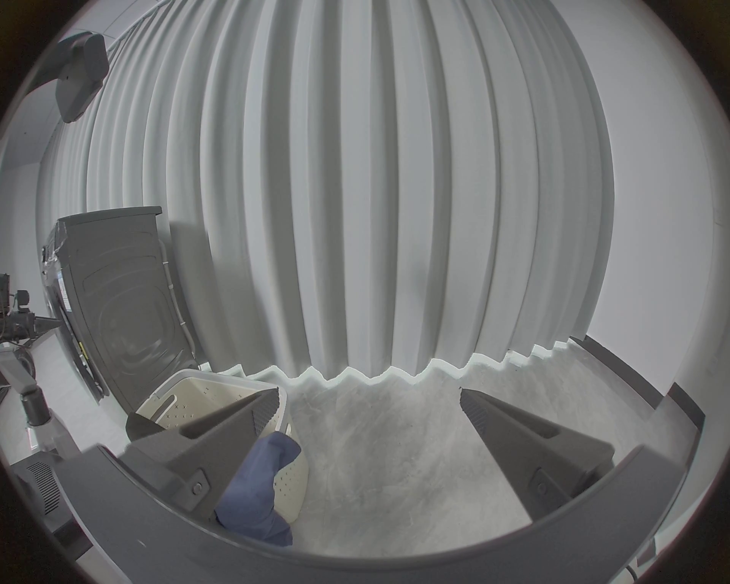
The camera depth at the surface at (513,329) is 811 mm.
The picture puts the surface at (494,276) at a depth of 789 mm.
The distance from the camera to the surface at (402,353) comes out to 865 mm.
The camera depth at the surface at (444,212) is 670 mm.
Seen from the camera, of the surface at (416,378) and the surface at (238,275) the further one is the surface at (416,378).
